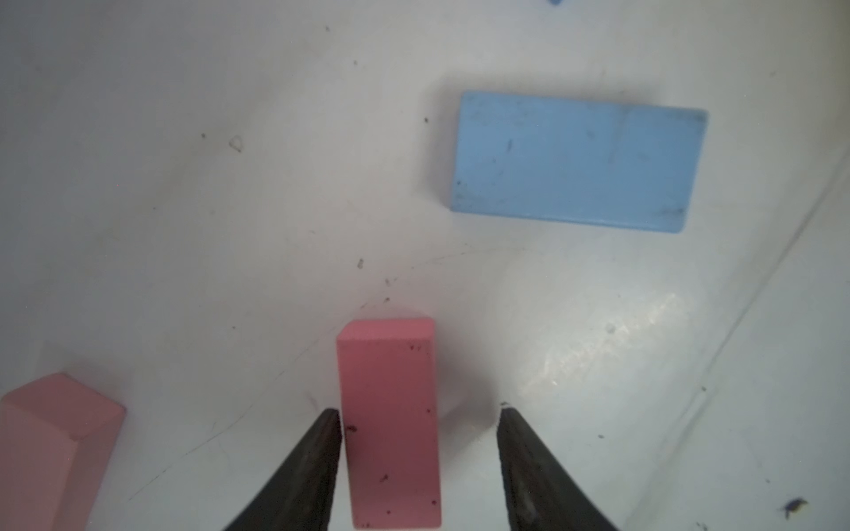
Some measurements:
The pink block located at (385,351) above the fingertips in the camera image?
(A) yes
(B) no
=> A
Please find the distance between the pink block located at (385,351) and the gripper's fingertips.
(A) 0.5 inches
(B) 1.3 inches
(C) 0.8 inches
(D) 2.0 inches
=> B
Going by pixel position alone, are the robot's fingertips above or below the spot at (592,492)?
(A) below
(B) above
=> B
